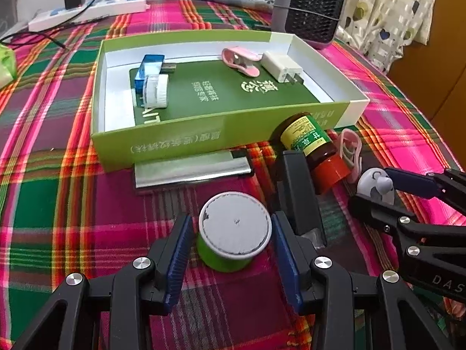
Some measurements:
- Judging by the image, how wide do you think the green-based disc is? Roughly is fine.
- That'd be about 3cm.
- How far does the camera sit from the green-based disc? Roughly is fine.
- 10cm, roughly.
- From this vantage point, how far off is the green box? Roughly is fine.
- The depth is 15cm.
